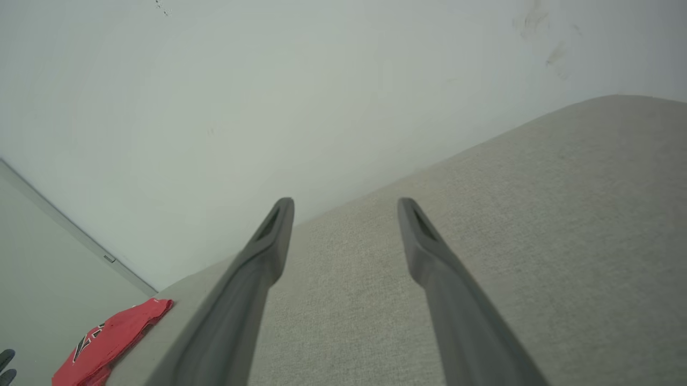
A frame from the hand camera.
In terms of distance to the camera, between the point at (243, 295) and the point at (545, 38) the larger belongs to the point at (545, 38).
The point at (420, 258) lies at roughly 8.1 centimeters from the camera.
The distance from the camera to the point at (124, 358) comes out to 43.9 centimeters.
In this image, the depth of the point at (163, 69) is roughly 57.2 centimeters.
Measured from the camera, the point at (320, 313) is 29.2 centimeters away.
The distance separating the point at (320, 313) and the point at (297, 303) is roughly 4.4 centimeters.
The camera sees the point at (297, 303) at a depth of 32.3 centimeters.
